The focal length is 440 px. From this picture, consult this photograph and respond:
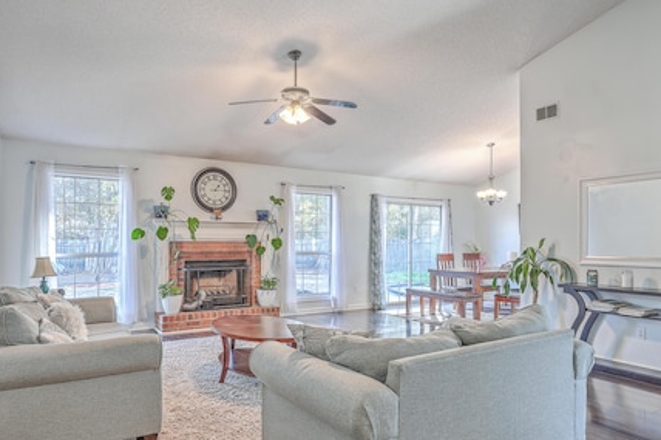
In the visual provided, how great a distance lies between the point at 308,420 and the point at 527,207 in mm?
4396

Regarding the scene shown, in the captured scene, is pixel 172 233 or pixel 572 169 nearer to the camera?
pixel 572 169

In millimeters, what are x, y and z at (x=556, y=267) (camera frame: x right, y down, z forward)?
(2614, 564, 5116)

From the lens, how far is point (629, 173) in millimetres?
4512

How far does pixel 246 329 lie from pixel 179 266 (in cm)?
293

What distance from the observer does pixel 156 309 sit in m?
6.39

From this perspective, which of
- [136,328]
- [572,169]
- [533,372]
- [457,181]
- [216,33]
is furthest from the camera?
[457,181]

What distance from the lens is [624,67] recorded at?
15.0ft

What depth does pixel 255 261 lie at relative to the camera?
7129mm

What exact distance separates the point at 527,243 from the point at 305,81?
3305 mm

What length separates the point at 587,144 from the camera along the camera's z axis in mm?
4855

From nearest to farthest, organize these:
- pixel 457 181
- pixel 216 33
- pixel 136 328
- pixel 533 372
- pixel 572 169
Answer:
pixel 533 372
pixel 216 33
pixel 572 169
pixel 136 328
pixel 457 181

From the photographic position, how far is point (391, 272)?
8.87 metres

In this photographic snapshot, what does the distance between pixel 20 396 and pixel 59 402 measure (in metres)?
0.18

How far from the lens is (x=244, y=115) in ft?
19.3

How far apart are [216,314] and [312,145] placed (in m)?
2.93

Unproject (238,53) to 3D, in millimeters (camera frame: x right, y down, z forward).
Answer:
(-914, -1644, 4495)

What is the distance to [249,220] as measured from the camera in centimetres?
729

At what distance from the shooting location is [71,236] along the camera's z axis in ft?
19.8

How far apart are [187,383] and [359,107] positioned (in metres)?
3.90

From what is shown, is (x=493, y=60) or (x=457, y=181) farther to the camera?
(x=457, y=181)

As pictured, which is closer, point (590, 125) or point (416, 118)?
point (590, 125)

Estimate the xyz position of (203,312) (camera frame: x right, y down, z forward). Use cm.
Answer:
(-185, 136, 637)
